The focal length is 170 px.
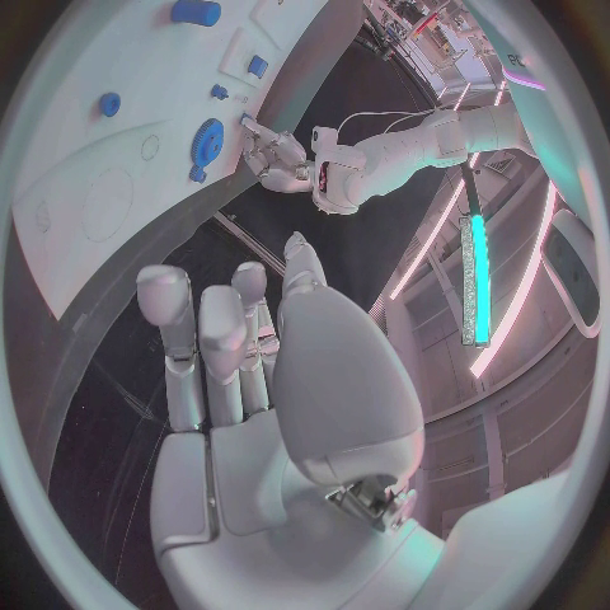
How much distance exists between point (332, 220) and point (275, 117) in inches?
33.25

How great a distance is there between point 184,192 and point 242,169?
0.756 ft

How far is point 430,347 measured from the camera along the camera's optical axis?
231.4 cm

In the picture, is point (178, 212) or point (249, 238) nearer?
point (178, 212)

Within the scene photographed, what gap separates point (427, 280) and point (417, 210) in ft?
6.95

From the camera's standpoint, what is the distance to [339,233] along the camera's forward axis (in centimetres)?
118.5

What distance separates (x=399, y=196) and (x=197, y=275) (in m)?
1.40

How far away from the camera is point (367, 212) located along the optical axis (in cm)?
113.0

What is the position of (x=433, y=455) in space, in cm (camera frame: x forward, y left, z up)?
(135.6, -160.9, -144.8)

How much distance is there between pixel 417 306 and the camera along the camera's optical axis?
2791 millimetres

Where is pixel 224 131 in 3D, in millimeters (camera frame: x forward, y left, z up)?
(217, 125, 232)

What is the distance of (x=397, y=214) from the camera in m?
1.15

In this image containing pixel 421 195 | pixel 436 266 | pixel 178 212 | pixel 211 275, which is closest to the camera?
pixel 178 212

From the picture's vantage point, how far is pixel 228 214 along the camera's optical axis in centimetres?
99.9

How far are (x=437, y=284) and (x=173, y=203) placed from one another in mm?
3698

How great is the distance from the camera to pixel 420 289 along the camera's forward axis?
2.75m

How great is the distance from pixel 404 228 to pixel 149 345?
176.3 centimetres

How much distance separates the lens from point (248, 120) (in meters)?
0.23

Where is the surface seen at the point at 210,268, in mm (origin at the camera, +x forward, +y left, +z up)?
(753, 424, 135)

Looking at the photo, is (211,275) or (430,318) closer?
(211,275)

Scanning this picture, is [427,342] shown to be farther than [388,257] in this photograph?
Yes

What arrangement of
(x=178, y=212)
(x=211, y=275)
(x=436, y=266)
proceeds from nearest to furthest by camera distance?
1. (x=178, y=212)
2. (x=211, y=275)
3. (x=436, y=266)

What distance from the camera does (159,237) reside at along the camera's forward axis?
22.0 cm
